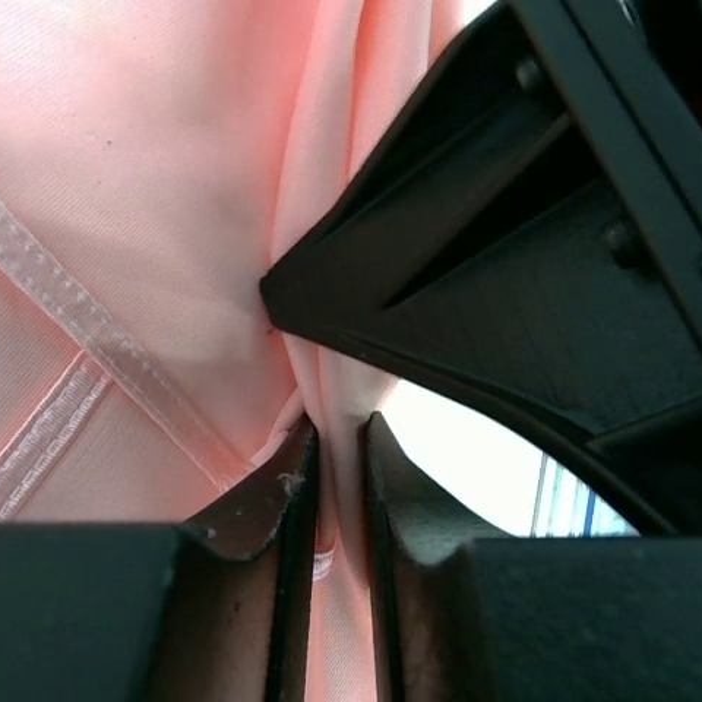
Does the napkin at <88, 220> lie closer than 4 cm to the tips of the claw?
Nope.
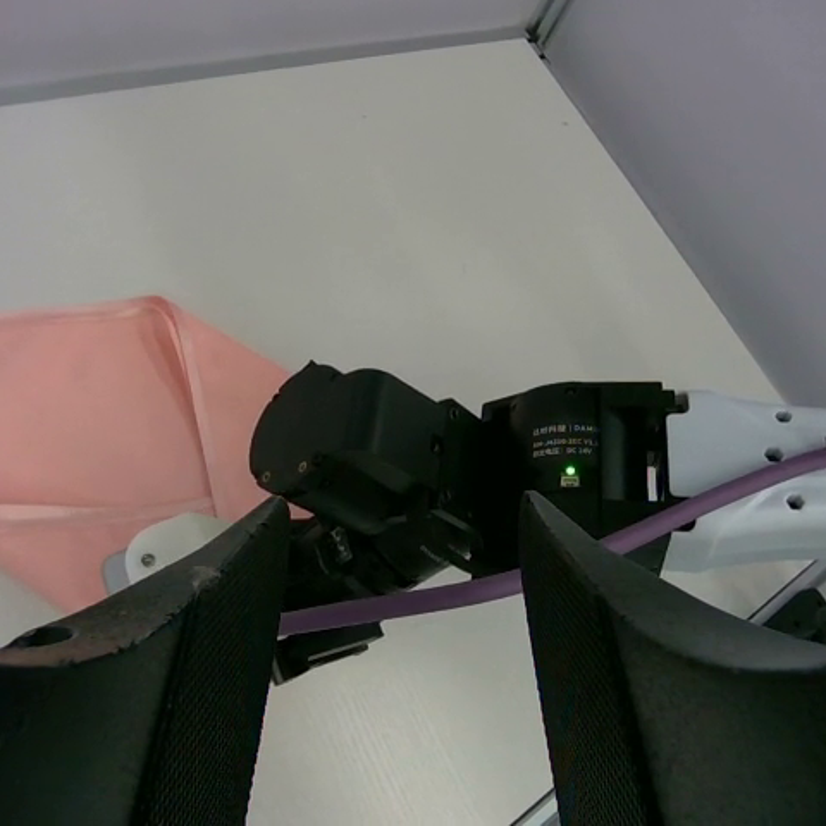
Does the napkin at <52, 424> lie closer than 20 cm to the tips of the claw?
Nope.
